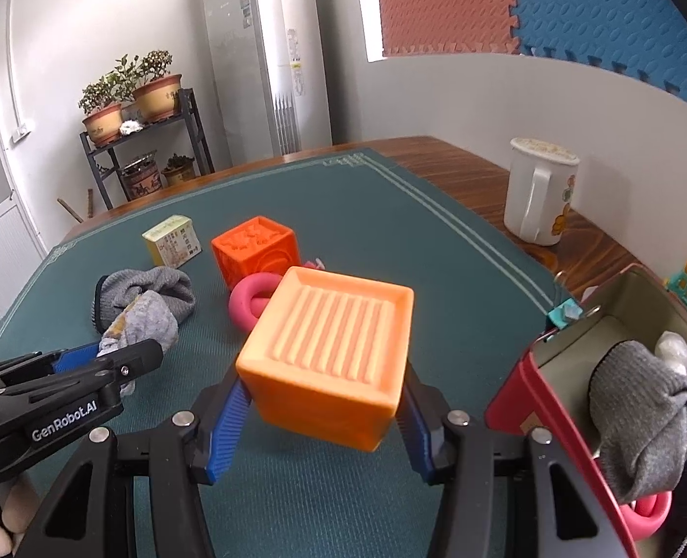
How far would I have to move to get from the spot at <521, 259> to the spot at <150, 114> in a straight line?
Options: 2.73 meters | 1.52 meters
Answer:
1.52 meters
In this picture, how far from the camera is the spot at <541, 421>?
Options: 0.02 meters | 0.01 meters | 0.10 meters | 0.05 meters
Answer:
0.10 meters
Compute the depth of the spot at <521, 259> in camera coordinates.
Options: 0.14 meters | 0.07 meters | 0.26 meters
Answer:
0.26 meters
distance from camera to the spot at <150, 114>?
Options: 2.11 meters | 0.25 meters | 1.04 meters | 0.51 meters
Answer:
1.04 meters
